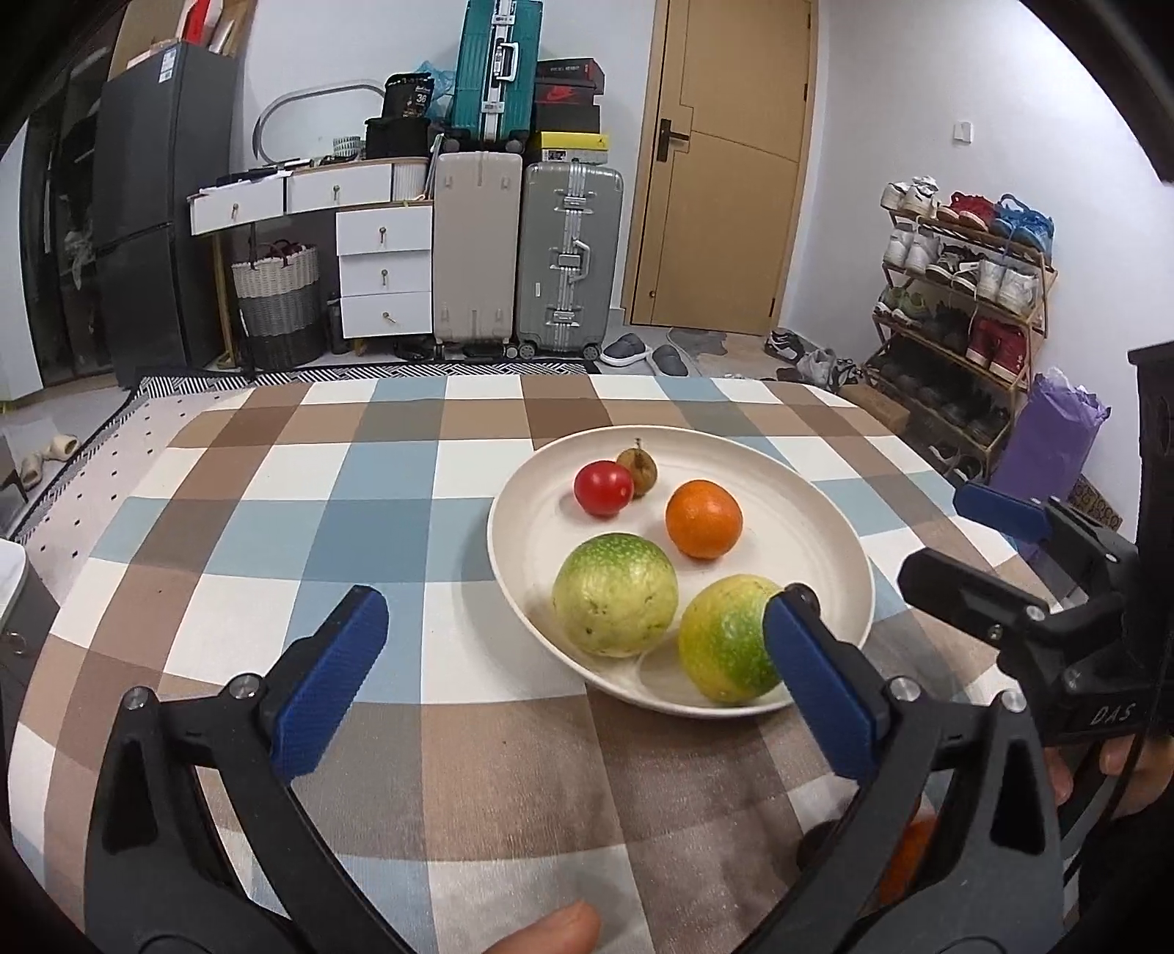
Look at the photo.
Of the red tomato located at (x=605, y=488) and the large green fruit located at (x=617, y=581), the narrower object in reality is the red tomato.
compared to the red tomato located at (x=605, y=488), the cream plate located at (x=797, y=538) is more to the right in this shot.
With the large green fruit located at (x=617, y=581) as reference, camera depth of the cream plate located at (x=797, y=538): farther.
